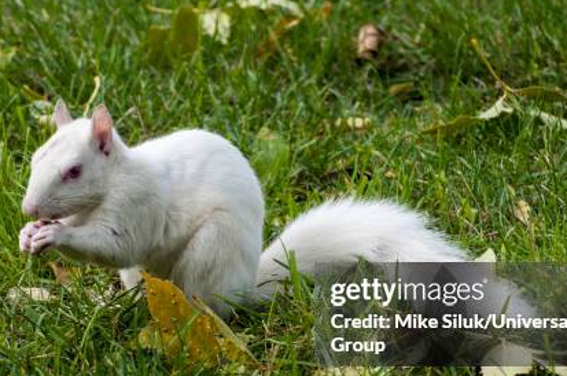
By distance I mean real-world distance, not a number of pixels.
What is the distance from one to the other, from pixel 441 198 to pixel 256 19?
1072mm

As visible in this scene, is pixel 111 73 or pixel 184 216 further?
pixel 111 73

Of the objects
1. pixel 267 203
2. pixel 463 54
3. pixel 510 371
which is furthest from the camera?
pixel 463 54

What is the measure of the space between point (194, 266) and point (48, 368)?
362mm

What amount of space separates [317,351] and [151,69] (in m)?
1.46

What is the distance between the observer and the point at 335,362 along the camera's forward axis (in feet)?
7.47

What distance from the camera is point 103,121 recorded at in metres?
2.36

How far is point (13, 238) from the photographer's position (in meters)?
2.73

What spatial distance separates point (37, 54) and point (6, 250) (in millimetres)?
1041

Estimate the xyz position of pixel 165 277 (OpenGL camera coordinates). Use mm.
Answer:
(-246, -187, -2555)

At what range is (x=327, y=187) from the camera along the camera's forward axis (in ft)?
10.1

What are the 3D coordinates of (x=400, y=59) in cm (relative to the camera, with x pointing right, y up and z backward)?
(34, 37, -362)

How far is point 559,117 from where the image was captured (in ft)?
10.5

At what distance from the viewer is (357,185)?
3006 millimetres

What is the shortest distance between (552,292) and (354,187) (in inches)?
27.6

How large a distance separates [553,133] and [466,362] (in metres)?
0.98

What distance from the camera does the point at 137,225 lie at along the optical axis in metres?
2.41

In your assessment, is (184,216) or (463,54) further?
(463,54)

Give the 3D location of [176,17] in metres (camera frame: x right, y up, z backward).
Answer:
(-0.31, 0.49, -3.55)

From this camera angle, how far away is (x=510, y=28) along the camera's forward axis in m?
3.57

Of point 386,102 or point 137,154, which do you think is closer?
point 137,154

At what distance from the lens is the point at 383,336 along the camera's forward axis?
2.36 metres

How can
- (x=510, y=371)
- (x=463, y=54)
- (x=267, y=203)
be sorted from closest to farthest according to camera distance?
(x=510, y=371)
(x=267, y=203)
(x=463, y=54)
